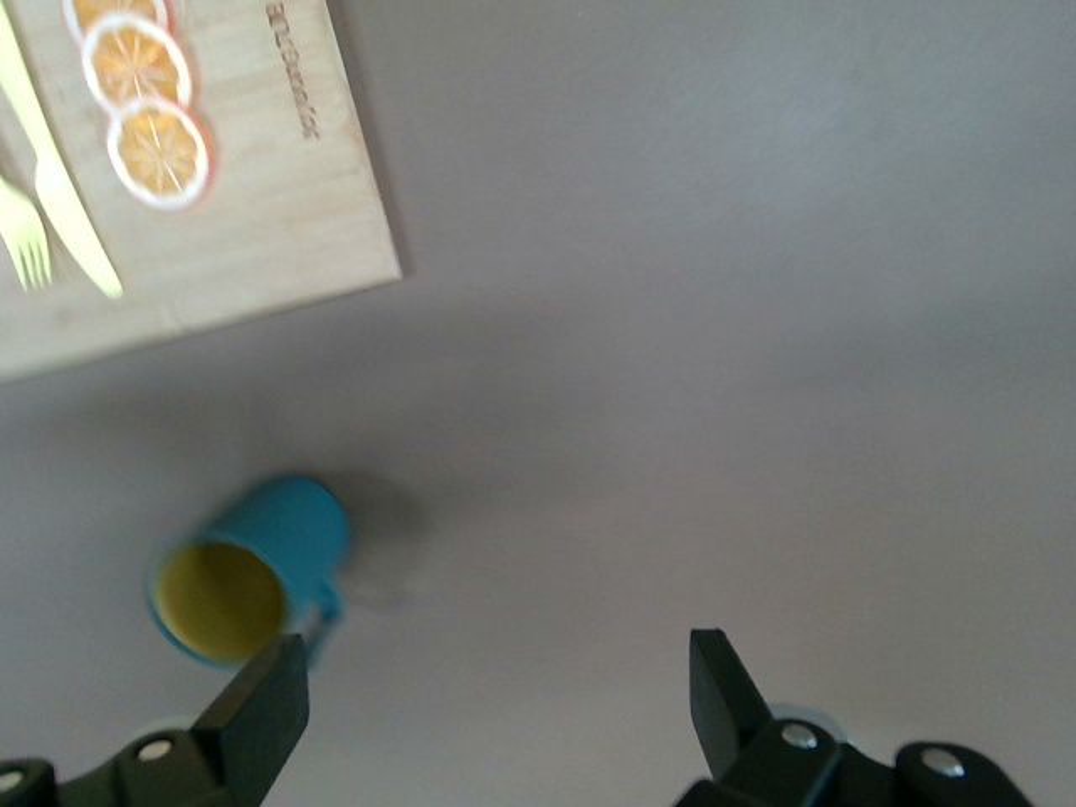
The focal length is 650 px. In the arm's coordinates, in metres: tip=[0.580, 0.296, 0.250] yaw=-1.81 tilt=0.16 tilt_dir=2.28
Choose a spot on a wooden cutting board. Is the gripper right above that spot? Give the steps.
Wooden cutting board: at (286, 231)
Where the gripper would land: (557, 404)
Gap right in the picture ≈ -0.153 m
Gap up in the picture ≈ 0.107 m
Picture right, in the arm's axes = (cos(yaw), sin(yaw)) = (cos(-1.81), sin(-1.81)) = (-0.237, -0.972)
Picture up, in the arm's axes = (-sin(yaw), cos(yaw)) = (0.972, -0.237)
Move = gap right × picture right + gap up × picture up = -0.153 × (-0.237, -0.972) + 0.107 × (0.972, -0.237) = (0.140, 0.123) m
Target = tip + move = (0.580, 0.296) + (0.140, 0.123) = (0.720, 0.419) m
Length of the move = √(0.140² + 0.123²) = 0.186 m
Lined up (within 0.02 m)? 0.186 ≥ 0.02, so no
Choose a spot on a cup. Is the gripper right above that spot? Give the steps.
Cup: at (247, 579)
Where the gripper would land: (557, 404)
Gap right in the picture ≈ -0.190 m
Gap up in the picture ≈ -0.101 m
Picture right, in the arm's axes = (cos(yaw), sin(yaw)) = (cos(-1.81), sin(-1.81)) = (-0.237, -0.972)
Picture up, in the arm's axes = (-sin(yaw), cos(yaw)) = (0.972, -0.237)
Move = gap right × picture right + gap up × picture up = -0.190 × (-0.237, -0.972) + (-0.101) × (0.972, -0.237) = (-0.053, 0.209) m
Target = tip + move = (0.580, 0.296) + (-0.053, 0.209) = (0.527, 0.505) m
Length of the move = √((-0.053)² + 0.209²) = 0.216 m
Lined up (within 0.02 m)? 0.216 ≥ 0.02, so no
